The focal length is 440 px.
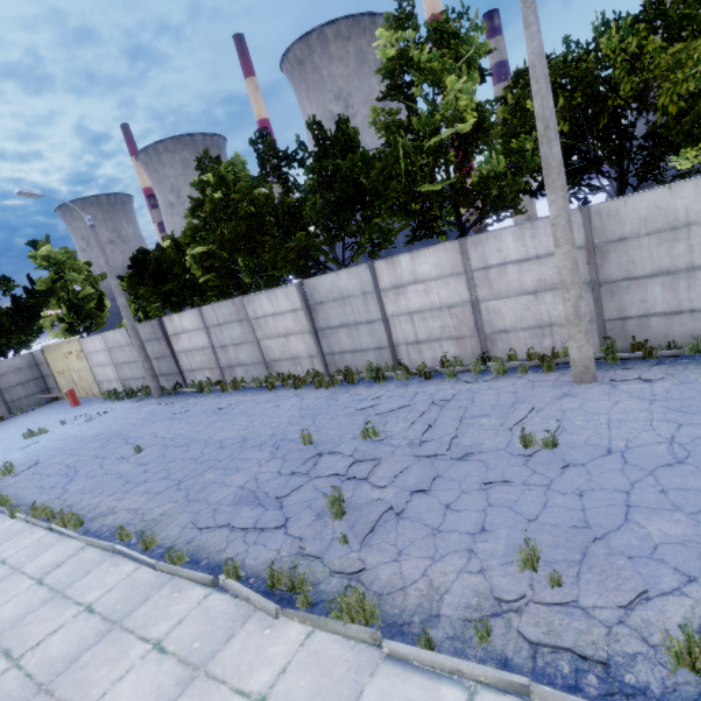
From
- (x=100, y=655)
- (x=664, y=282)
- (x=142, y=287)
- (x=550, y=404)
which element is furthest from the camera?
(x=142, y=287)

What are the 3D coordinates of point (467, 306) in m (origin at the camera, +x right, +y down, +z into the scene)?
(3.38, -1.27, 12.77)

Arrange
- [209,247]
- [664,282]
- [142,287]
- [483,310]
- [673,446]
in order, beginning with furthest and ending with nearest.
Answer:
[142,287] → [209,247] → [483,310] → [664,282] → [673,446]

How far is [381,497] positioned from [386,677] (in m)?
3.36

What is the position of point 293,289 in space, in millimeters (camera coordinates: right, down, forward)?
(-2046, -2152, 15753)

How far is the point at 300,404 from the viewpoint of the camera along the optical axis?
559 inches

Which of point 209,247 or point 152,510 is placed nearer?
point 152,510

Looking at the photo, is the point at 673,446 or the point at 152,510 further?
the point at 152,510

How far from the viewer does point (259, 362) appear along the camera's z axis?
18295 mm

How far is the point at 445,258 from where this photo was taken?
12.7m

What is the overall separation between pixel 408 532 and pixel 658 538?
3.12 meters

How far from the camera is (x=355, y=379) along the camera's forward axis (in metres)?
14.7

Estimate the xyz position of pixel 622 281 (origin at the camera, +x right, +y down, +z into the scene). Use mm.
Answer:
(6455, -1616, 10472)

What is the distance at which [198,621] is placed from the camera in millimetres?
5812

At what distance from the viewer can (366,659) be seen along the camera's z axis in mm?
4593

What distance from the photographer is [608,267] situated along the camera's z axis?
10.5m

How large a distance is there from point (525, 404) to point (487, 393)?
129 cm

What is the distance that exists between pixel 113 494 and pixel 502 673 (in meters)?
10.3

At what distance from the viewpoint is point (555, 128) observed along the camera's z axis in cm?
883

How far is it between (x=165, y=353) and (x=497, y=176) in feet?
55.0

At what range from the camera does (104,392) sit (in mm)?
25627

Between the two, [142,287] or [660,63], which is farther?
[142,287]

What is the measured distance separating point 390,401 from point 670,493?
280 inches
